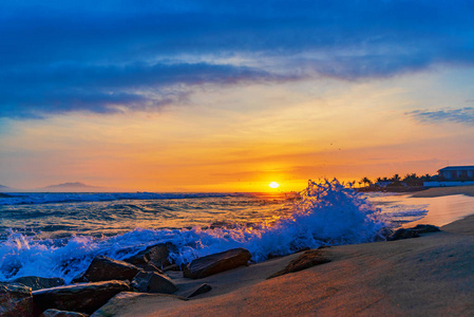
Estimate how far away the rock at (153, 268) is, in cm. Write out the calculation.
Edges: (143, 267), (162, 271)
Real size ≈ 39.8 cm
Size in the image = √((162 - 143)² + (271 - 267)²) = 19 px
Focal length ≈ 340 px
Distance = focal length × real size / size in the image = 340 × 39.8 / 19 = 712.2 cm
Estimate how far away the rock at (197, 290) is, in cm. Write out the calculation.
Edges: (186, 297), (212, 287)
Real size ≈ 40.0 cm
Size in the image = √((212 - 186)² + (297 - 287)²) = 28 px
Distance = focal length × real size / size in the image = 340 × 40.0 / 28 = 485.7 cm
